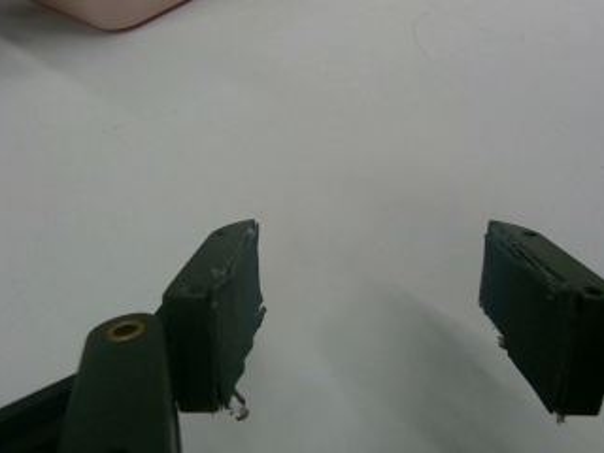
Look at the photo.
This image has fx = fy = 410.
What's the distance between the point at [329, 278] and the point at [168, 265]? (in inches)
2.3 in
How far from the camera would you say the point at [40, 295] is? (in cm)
15.1 cm
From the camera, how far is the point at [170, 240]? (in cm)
15.8 cm
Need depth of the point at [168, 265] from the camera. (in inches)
5.9 in
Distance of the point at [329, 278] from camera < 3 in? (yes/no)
No
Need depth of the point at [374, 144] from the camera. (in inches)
6.9 in
